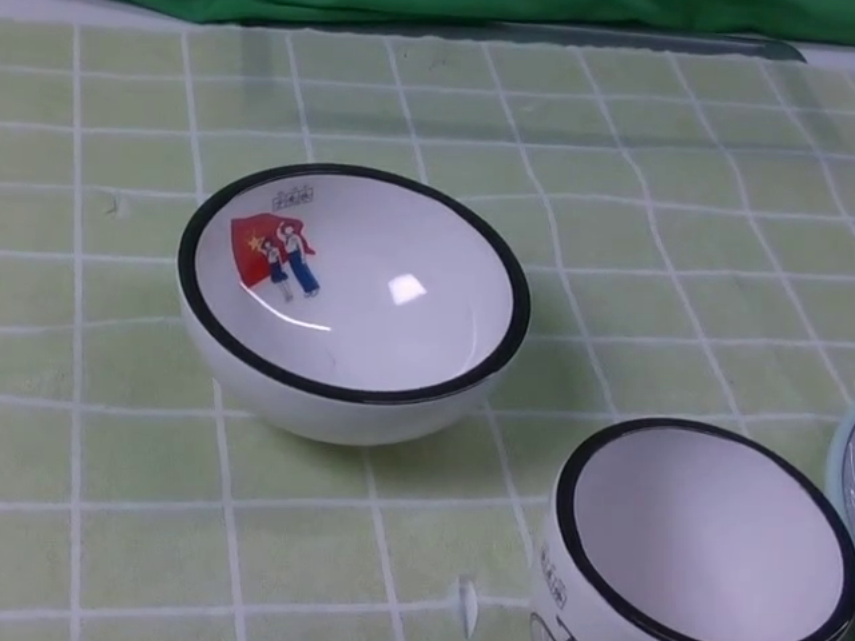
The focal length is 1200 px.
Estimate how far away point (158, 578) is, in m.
0.357
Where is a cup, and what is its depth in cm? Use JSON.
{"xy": [695, 584], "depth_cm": 32.3}
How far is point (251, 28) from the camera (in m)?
0.550
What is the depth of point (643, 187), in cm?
51.5
